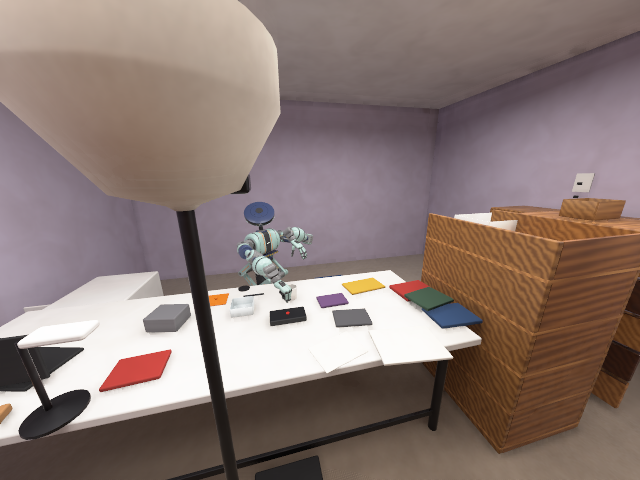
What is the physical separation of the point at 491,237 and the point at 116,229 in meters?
3.96

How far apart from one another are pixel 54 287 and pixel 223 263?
194.1 cm

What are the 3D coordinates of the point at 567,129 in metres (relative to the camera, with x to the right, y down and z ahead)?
(2.554, -1.140, 2.325)

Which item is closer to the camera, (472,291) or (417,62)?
(472,291)

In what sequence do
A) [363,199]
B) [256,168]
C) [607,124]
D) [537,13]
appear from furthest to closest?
1. [363,199]
2. [256,168]
3. [607,124]
4. [537,13]

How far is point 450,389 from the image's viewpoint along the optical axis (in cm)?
166.1

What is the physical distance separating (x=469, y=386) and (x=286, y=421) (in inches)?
48.88

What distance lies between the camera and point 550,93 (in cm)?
243.9

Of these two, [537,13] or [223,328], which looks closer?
[223,328]

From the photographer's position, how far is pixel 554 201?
2.48m

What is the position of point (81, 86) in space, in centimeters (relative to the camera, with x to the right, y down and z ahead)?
(-27.4, -17.6, 25.9)

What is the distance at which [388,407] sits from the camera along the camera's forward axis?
1.60 m

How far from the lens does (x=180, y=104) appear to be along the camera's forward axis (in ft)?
0.98

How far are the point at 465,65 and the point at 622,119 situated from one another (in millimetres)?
1423

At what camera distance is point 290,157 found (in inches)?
142.57

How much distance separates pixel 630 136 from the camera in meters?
1.93

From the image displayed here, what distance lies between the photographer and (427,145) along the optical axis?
4.10m

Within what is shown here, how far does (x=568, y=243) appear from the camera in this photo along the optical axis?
0.98 meters

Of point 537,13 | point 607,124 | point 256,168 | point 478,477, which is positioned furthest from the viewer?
point 256,168

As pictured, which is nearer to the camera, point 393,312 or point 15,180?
point 393,312

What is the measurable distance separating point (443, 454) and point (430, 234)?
4.520ft

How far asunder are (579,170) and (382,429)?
3.03m

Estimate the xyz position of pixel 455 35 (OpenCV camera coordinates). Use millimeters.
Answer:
(1128, -1702, 1876)
